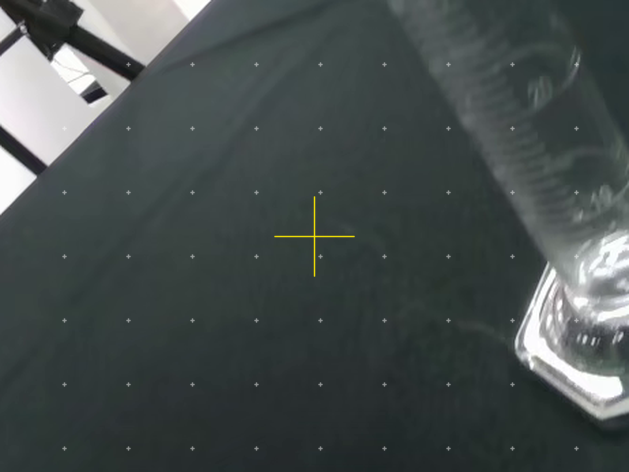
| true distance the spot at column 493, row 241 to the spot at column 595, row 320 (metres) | 0.065 |
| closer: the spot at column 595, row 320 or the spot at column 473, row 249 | spot at column 595, row 320 |
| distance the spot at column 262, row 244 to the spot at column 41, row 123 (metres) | 2.131 |
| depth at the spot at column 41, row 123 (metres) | 2.323 |
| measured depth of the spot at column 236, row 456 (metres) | 0.261 |
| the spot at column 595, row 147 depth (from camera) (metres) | 0.175 |
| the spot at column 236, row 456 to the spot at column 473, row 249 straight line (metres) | 0.099 |
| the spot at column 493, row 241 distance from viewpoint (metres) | 0.263 |
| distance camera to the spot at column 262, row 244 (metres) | 0.352 |
